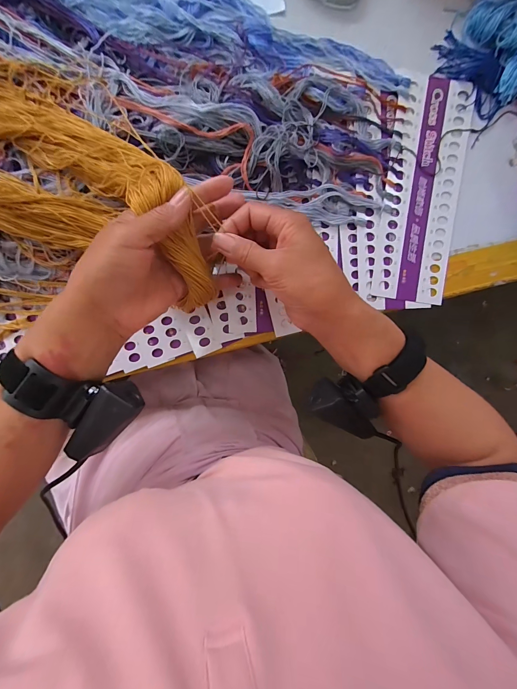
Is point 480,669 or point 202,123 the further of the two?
point 202,123

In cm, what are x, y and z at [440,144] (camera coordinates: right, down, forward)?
(20.1, -22.1, 33.1)

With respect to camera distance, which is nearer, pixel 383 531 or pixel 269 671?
pixel 269 671

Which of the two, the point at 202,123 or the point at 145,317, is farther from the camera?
the point at 202,123

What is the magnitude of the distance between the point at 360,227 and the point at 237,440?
0.909 ft

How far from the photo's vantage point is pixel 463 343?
105.3 cm

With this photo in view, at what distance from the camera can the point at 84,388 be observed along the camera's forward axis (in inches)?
9.33

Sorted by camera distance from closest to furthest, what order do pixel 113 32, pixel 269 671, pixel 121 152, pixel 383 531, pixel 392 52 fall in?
pixel 269 671
pixel 383 531
pixel 121 152
pixel 113 32
pixel 392 52

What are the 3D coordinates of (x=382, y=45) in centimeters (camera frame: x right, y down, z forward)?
(13.3, -32.0, 31.9)

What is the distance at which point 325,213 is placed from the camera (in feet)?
1.058

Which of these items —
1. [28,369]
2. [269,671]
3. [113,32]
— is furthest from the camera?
[113,32]

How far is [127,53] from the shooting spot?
0.984 feet

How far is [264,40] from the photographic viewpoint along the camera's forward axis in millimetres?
309

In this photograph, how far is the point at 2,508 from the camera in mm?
231

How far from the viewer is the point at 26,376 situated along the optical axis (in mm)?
213

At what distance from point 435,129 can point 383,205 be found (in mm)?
105

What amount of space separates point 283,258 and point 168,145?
0.578ft

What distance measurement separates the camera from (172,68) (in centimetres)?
31.0

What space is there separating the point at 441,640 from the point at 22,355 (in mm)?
298

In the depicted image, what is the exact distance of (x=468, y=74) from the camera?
0.324 m

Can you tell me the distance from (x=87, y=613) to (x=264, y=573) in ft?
0.286

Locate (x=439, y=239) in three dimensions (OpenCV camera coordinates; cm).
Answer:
(20.4, -11.9, 33.7)

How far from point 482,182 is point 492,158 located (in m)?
0.029
